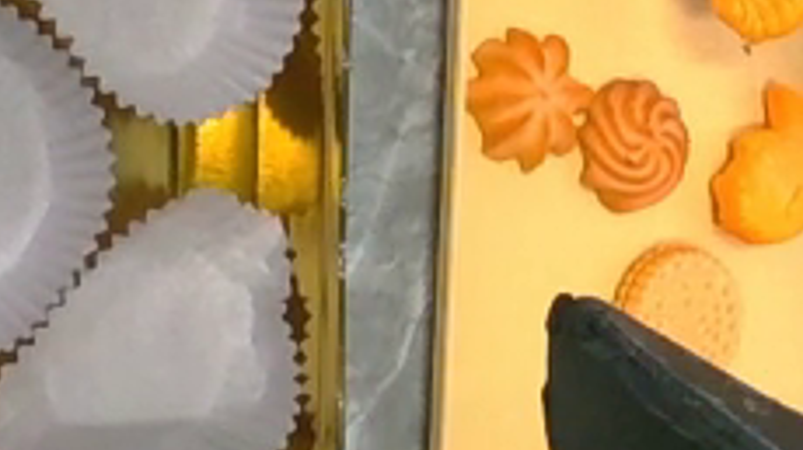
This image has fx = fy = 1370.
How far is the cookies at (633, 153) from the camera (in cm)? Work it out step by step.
True size: about 4.1 cm
Edges: (633, 78), (633, 211)
Size in the image = 211 - 78 = 133 px
Distance from the camera = focal length * true size / size in the image = 1370 * 4.1 / 133 = 42.2 cm
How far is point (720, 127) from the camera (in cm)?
44.9
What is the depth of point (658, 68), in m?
0.437
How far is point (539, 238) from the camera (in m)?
0.418
